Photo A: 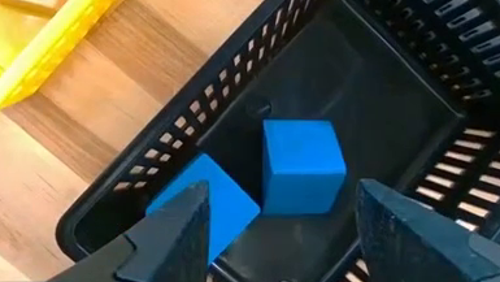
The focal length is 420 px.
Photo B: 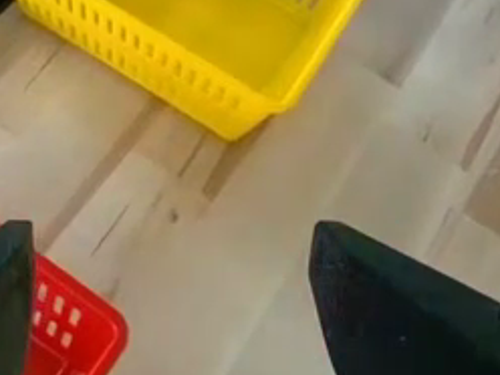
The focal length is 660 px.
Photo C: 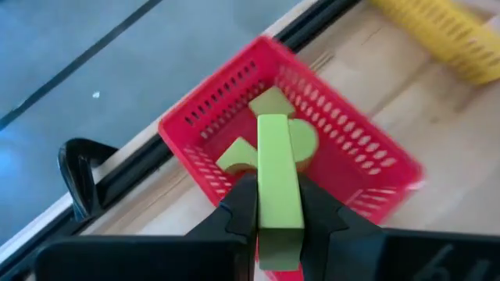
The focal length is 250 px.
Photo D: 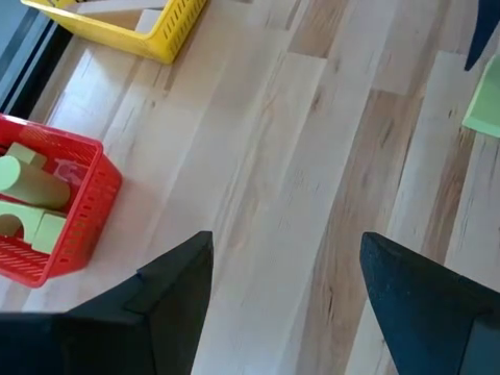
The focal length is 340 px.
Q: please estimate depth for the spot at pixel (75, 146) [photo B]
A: roughly 28.9 centimetres
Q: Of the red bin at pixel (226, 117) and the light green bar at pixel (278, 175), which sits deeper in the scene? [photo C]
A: the red bin
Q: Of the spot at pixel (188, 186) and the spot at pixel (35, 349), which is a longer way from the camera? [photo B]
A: the spot at pixel (188, 186)
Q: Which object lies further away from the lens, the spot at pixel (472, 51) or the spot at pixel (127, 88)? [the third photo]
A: the spot at pixel (127, 88)
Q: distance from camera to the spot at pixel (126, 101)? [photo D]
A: roughly 33.7 centimetres
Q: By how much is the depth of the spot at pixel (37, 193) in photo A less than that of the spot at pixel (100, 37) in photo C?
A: 120.1 centimetres
